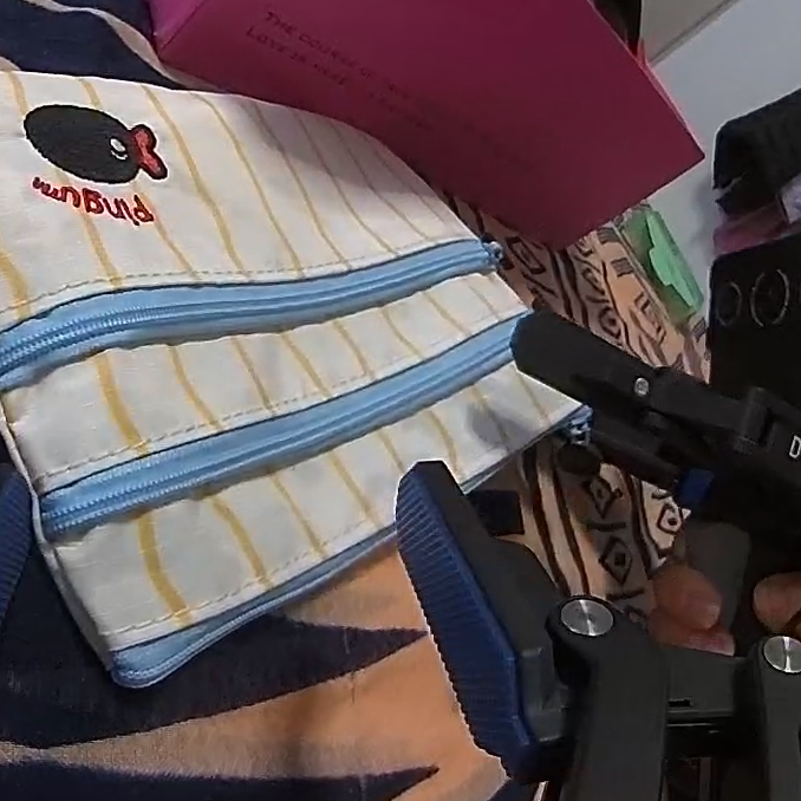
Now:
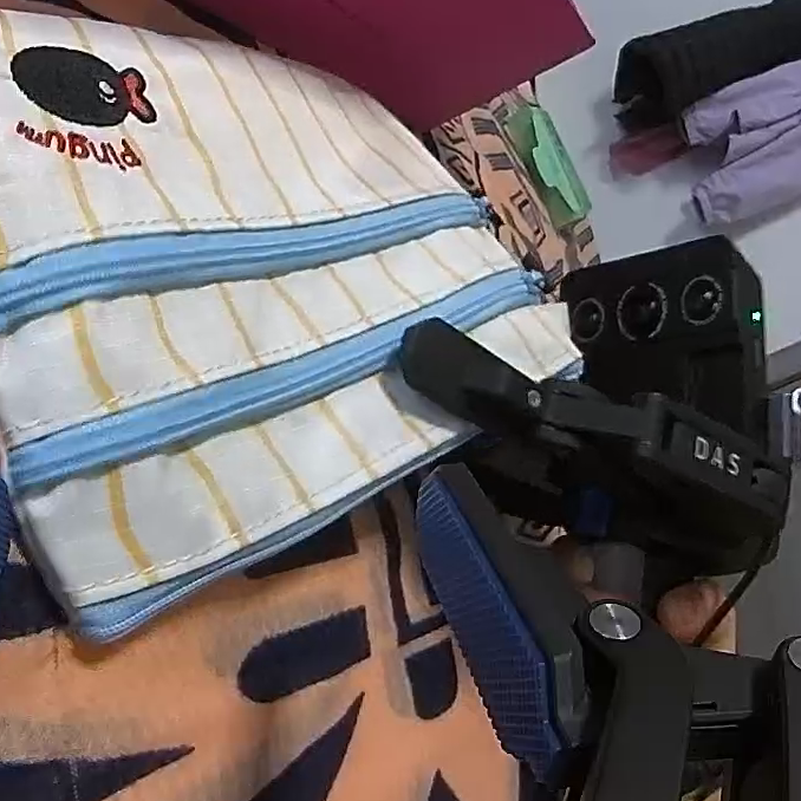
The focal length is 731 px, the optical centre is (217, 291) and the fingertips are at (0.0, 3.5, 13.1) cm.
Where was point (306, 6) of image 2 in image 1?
[474, 150]
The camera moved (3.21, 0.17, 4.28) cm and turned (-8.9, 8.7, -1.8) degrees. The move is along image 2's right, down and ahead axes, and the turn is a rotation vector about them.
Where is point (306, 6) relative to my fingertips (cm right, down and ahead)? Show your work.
Match in image 1: (474, 150)
Lens distortion: too large to triangulate
Estimated depth ≈ 24.7 cm
Right of the camera ≈ 3.2 cm
Down from the camera ≈ -10.2 cm
Offset = (right, down, depth) − fingertips = (3.2, -10.2, 24.7) − (0.0, 3.5, 13.1) = (3.2, -13.7, 11.6) cm
Between the fingers? no
